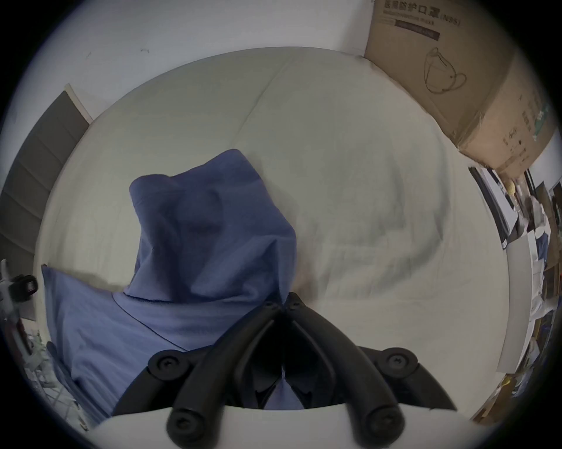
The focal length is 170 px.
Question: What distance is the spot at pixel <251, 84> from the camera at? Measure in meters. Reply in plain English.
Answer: The distance from the camera to the spot at pixel <251, 84> is 0.214 m.

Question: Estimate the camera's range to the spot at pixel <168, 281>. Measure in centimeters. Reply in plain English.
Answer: The spot at pixel <168, 281> lies at roughly 10.4 cm from the camera.

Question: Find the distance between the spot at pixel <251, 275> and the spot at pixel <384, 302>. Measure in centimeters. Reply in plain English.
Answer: The straight-line distance between the spot at pixel <251, 275> and the spot at pixel <384, 302> is 9.9 cm.

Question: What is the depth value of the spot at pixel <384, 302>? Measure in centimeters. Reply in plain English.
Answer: The spot at pixel <384, 302> is at a depth of 9.8 cm.

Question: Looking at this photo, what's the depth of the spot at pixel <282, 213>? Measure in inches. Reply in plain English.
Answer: From where the picture was taken, the spot at pixel <282, 213> is about 4.9 in away.

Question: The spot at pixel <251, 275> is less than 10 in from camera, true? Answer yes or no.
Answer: yes

